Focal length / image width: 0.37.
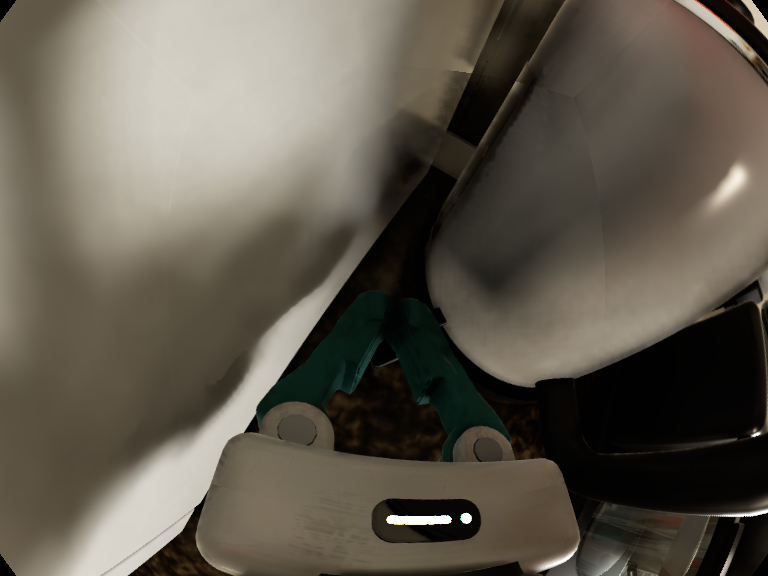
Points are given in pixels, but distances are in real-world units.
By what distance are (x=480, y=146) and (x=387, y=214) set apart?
0.081m

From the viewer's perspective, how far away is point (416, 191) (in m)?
0.242

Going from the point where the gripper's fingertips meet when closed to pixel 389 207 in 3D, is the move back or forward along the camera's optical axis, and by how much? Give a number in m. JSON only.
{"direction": "forward", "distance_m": 0.048}

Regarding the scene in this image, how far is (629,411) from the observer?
146 mm

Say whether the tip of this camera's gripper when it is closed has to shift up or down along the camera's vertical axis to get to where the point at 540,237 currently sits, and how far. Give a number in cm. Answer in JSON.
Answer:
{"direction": "up", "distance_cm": 2.8}

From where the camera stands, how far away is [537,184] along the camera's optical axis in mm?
74

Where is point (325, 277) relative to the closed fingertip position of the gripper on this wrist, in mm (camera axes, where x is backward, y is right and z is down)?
(-5, -30, -16)

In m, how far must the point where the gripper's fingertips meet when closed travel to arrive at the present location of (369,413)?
0.086

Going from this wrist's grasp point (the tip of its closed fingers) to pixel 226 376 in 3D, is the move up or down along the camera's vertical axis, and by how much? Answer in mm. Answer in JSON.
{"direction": "down", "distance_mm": 17}

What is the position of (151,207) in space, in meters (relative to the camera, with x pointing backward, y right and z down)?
(-0.026, -0.029, -0.010)

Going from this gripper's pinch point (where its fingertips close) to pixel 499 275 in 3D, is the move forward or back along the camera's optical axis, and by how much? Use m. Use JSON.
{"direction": "back", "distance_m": 0.018}

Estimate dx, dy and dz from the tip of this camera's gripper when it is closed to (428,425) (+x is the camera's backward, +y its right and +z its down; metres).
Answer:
(-0.051, 0.027, 0.082)

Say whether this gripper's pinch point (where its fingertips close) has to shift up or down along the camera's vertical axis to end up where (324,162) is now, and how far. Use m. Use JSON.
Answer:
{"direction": "up", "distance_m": 0.042}

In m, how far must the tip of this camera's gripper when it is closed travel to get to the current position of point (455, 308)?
0.040

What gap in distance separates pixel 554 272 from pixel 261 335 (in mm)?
101

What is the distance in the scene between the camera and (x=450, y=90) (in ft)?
0.401

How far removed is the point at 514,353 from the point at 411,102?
117mm

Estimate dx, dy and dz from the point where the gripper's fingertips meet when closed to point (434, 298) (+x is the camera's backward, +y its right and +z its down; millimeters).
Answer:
(-43, 27, -5)

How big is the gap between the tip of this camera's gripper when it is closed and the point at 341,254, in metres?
0.036

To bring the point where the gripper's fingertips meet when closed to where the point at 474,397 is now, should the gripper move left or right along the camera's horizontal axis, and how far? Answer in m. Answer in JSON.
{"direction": "right", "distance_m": 0.026}
